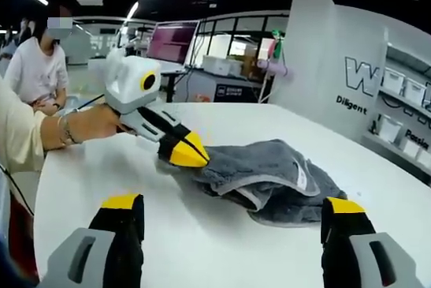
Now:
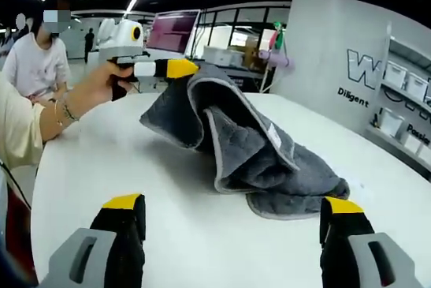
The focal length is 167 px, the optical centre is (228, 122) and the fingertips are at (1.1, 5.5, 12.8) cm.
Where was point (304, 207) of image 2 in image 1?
[301, 216]
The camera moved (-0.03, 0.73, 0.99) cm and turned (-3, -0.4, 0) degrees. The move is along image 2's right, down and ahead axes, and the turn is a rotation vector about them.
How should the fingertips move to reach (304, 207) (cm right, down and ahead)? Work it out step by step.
In image 1: (301, 216)
Lens distortion: too large to triangulate
Depth by eye ≈ 21.7 cm
Right of the camera ≈ 11.8 cm
Down from the camera ≈ 13.1 cm
From the fingertips = (right, down, depth) - fingertips = (11.8, 13.1, 21.7) - (1.1, 5.5, 12.8) = (10.7, 7.6, 8.9) cm
Would the fingertips close on that exact spot? no
